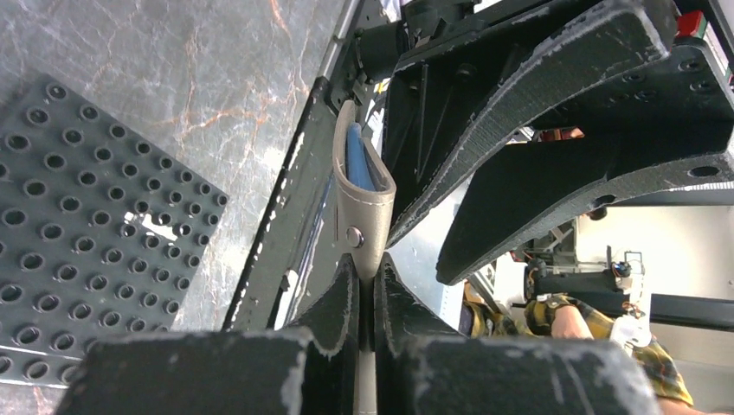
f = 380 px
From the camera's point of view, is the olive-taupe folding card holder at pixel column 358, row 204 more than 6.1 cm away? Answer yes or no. Yes.
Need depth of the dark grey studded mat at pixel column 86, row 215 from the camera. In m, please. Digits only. 0.202
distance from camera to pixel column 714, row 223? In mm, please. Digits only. 3442
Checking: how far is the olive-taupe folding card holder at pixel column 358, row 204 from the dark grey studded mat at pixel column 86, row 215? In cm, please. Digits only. 18.1
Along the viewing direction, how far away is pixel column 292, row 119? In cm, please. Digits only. 37.2
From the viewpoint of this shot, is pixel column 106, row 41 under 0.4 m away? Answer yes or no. Yes.
